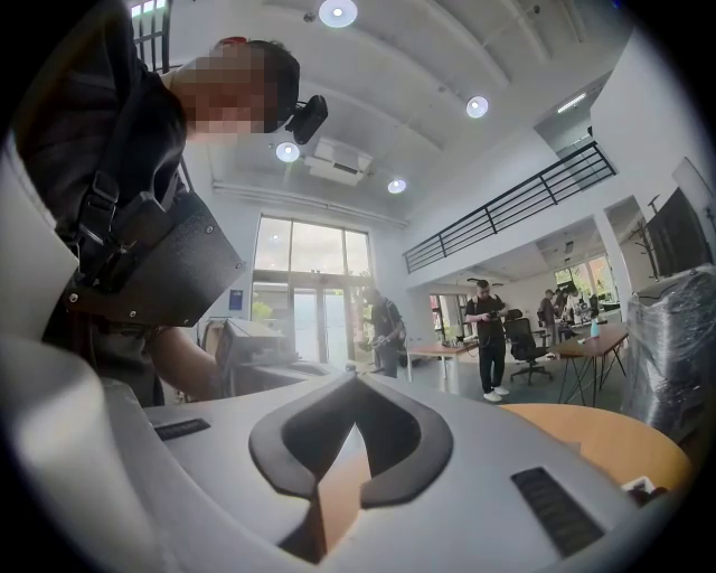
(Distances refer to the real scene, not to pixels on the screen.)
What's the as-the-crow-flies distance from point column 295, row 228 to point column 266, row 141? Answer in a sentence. The Euclidean distance from point column 295, row 228 to point column 266, row 141 measures 3.11 m.
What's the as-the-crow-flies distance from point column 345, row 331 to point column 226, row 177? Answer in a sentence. The Euclidean distance from point column 345, row 331 to point column 226, row 177 measures 6.75 m.
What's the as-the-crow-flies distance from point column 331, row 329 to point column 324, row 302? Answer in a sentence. The Euclidean distance from point column 331, row 329 to point column 324, row 302 measures 0.95 m.
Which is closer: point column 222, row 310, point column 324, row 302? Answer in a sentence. Checking point column 222, row 310 against point column 324, row 302, the one with less depth is point column 222, row 310.
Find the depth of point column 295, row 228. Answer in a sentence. Point column 295, row 228 lies at roughly 5.83 m from the camera.
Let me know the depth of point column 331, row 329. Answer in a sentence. The camera sees point column 331, row 329 at a depth of 5.62 m.
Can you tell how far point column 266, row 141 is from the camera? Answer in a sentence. The estimated depth of point column 266, row 141 from the camera is 3.90 m.
